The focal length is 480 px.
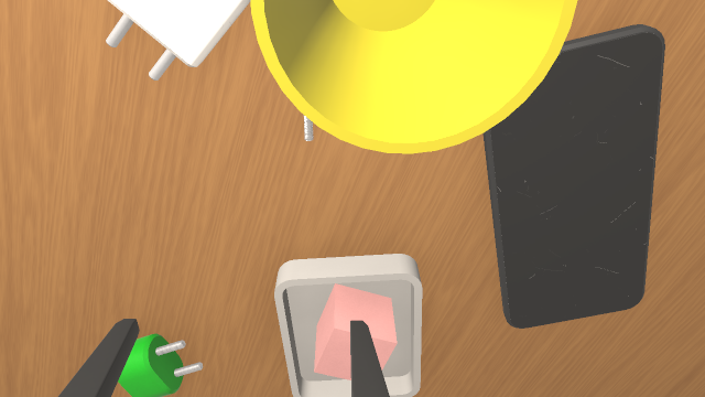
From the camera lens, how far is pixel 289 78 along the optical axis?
0.382ft

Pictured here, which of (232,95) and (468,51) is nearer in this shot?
(468,51)

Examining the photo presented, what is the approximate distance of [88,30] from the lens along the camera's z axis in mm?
195

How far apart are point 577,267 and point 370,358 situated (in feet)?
0.615

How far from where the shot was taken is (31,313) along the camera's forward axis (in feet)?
0.887

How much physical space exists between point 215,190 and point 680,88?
21.5 centimetres

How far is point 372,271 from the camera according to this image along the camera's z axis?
0.242m

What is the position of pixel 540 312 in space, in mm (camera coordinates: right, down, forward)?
(103, 63, 266)

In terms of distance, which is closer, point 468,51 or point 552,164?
point 468,51

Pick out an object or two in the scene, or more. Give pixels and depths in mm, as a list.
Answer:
- tray (313,301): 266 mm
- phone (578,181): 225 mm
- block (338,329): 232 mm
- charger (154,367): 263 mm

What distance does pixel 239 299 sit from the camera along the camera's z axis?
26.8 cm

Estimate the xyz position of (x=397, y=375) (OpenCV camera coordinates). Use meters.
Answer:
(0.027, 0.109, 0.297)

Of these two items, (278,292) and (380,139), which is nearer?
(380,139)

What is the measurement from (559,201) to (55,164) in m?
0.237

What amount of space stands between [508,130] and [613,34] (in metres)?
0.054

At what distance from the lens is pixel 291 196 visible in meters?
0.236

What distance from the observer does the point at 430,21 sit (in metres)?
0.182

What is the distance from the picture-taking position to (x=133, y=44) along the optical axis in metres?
0.198
